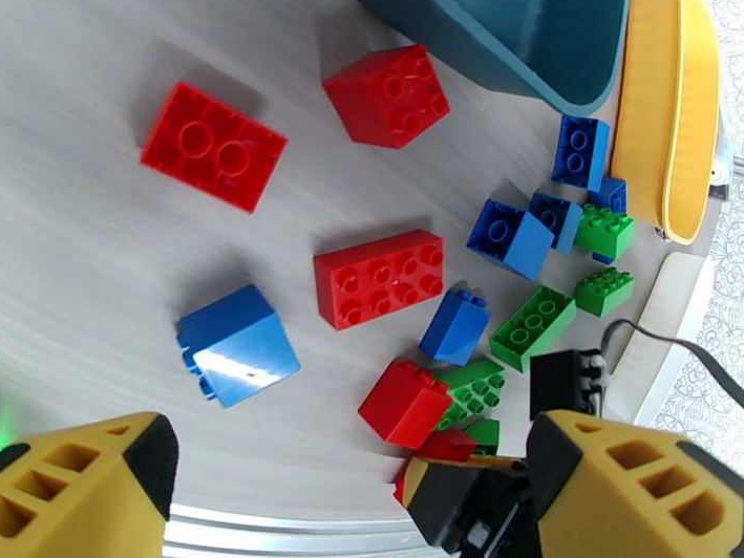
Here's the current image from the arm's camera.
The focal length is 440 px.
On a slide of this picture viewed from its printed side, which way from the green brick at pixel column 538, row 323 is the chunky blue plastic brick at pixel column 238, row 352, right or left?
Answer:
left
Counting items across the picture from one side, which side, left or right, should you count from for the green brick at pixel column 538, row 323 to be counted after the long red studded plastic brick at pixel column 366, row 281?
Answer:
left
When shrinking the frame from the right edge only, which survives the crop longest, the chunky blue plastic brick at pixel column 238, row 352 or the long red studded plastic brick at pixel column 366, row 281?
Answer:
the chunky blue plastic brick
